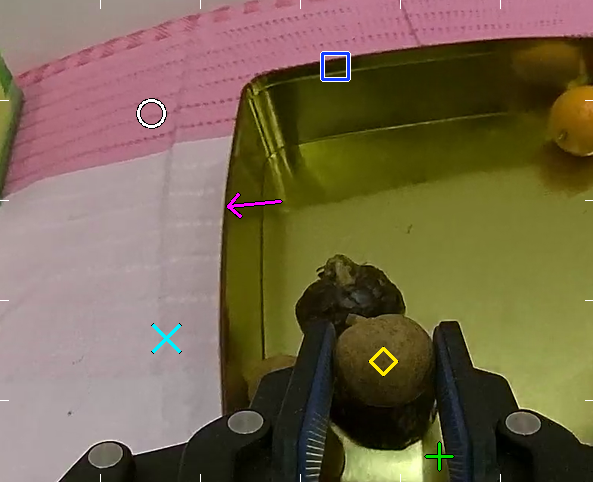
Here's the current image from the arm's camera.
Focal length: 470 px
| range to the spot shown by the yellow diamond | 11cm |
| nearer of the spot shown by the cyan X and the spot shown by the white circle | The spot shown by the cyan X |
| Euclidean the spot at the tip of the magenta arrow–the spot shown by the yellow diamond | 8cm |
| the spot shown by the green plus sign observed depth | 14cm |
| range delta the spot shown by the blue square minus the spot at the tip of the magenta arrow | 4cm |
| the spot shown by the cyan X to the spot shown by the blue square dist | 14cm |
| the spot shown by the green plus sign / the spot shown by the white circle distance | 25cm |
